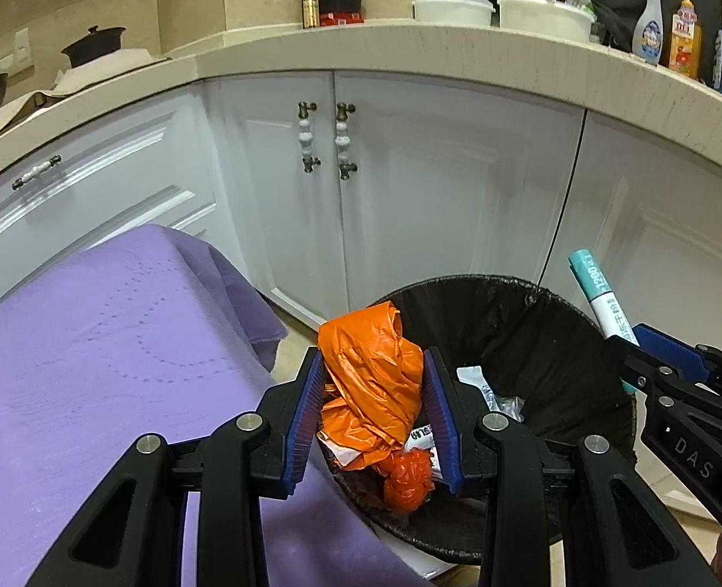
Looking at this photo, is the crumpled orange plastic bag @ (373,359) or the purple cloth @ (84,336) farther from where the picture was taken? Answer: purple cloth
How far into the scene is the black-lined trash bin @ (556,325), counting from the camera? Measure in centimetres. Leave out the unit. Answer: 31.4
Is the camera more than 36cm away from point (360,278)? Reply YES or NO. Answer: YES
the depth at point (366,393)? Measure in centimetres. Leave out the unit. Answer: 10.6
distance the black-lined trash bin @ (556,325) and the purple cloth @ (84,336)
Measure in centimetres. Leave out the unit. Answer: 43.1
